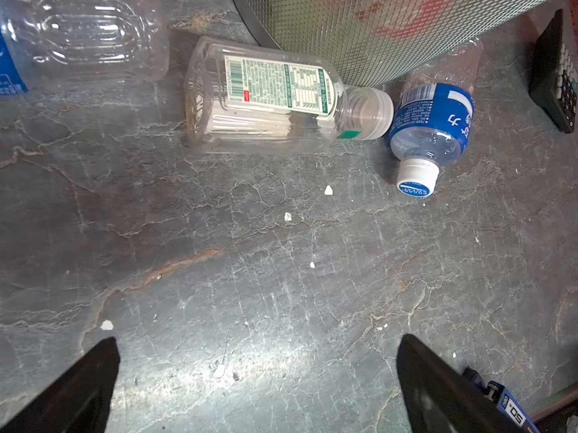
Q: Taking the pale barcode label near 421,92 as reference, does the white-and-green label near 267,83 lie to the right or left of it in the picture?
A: left
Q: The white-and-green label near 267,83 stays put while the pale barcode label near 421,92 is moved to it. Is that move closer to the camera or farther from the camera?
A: closer
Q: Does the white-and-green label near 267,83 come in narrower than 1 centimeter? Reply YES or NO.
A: NO.
